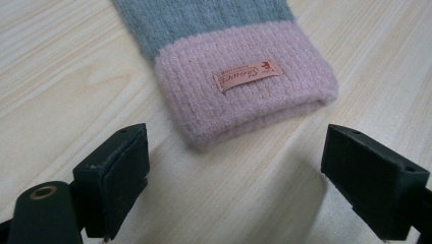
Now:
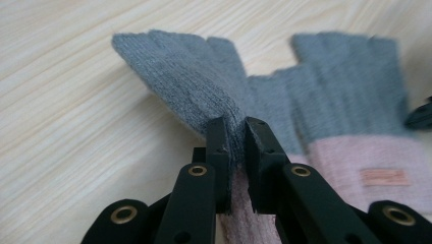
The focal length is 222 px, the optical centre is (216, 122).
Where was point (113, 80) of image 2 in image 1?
out of view
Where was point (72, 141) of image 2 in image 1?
[23, 50]
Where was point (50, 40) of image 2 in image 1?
out of view
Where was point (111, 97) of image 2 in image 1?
[69, 8]
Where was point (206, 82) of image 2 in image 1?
out of view
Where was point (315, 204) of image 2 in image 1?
on the gripper
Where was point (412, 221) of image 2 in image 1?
on the gripper
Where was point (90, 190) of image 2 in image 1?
[40, 93]
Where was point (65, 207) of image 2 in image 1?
[11, 111]
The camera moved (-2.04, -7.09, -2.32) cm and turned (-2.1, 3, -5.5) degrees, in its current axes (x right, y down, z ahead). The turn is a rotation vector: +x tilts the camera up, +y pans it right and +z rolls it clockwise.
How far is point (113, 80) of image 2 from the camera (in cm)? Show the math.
Same point in image 1: out of view, so can't triangulate
Depth ≈ 16.4 cm
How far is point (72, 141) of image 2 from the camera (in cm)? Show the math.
Same point in image 1: (23, 50)
Lens distortion: small
Corrected for the turn = (23, 50) rotated by (2.1, -3, 5.5) degrees = (7, 17)
Parallax in y = 17 − 141 = -124 px
Pixels from centre = 17 − 122 = -105 px
Depth = (focal length × move down − pixels from centre × move ahead) ÷ parallax = (222 × (-7.09) − (-105) × (-2.32)) ÷ (-124) = (-1573.98 − 243.6) ÷ (-124) = -1817.58 ÷ (-124) = 14.7 cm
